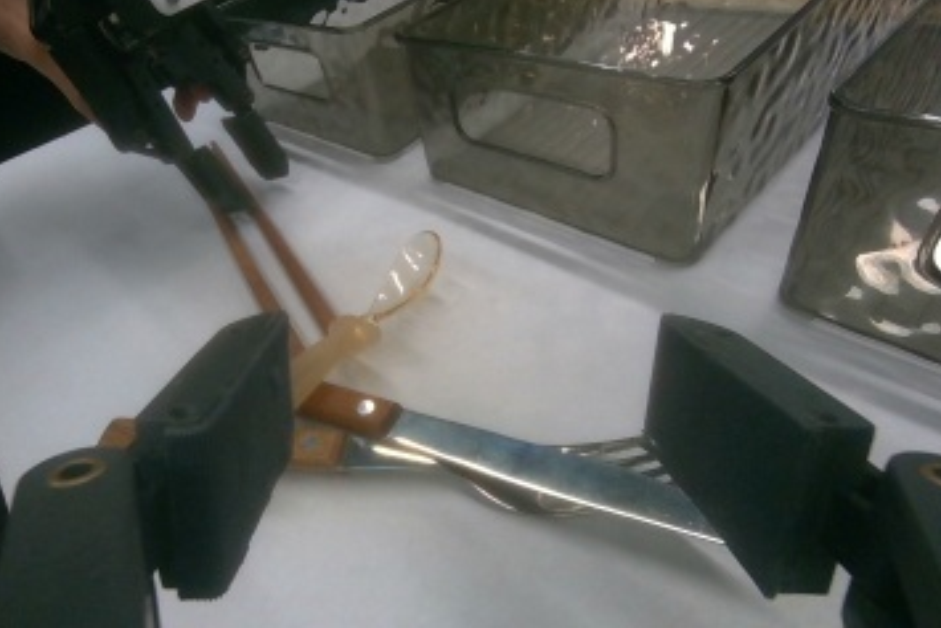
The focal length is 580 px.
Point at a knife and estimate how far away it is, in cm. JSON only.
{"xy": [534, 467], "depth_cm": 17.0}
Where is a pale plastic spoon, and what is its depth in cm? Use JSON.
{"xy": [353, 329], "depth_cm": 21.2}
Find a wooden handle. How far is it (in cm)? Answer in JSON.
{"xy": [337, 406], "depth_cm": 19.7}
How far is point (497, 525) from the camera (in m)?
0.170
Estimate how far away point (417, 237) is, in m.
0.281
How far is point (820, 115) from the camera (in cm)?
26.7
